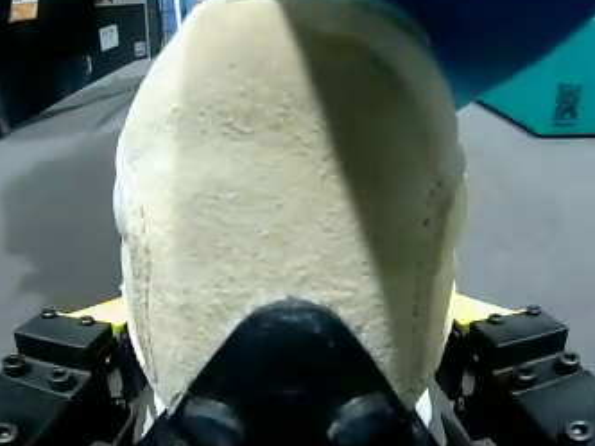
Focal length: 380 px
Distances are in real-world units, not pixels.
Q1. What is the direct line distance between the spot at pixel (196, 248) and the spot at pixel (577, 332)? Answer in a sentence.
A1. The actual distance between the spot at pixel (196, 248) and the spot at pixel (577, 332) is close to 0.17 meters.

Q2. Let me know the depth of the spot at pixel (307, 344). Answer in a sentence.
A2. The z-distance from the camera to the spot at pixel (307, 344) is 0.05 meters.

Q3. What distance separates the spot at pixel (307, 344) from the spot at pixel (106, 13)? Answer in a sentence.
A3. The segment joining the spot at pixel (307, 344) and the spot at pixel (106, 13) has a length of 2.43 meters.

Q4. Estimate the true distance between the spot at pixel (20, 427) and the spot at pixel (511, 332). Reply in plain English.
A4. Straight-line distance, the spot at pixel (20, 427) to the spot at pixel (511, 332): 0.10 meters.

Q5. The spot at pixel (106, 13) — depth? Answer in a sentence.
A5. The camera depth at the spot at pixel (106, 13) is 1.80 meters.

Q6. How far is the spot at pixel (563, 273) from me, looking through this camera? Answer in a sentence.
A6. The distance between the lens and the spot at pixel (563, 273) is 0.17 meters.

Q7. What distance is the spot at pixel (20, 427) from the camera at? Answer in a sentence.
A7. The spot at pixel (20, 427) appears at a camera distance of 0.04 meters.

